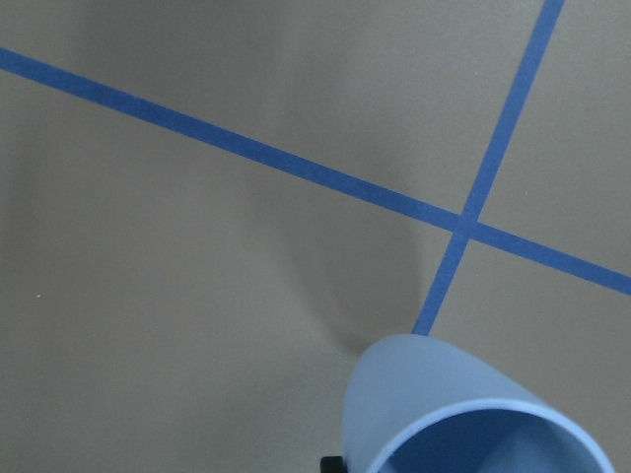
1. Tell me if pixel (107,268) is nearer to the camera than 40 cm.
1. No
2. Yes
2
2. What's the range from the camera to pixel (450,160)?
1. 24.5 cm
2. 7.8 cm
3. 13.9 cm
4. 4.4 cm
1
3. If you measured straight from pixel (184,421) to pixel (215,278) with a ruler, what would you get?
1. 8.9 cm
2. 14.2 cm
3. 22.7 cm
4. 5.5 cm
1
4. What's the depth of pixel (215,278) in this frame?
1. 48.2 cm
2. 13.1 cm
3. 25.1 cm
3
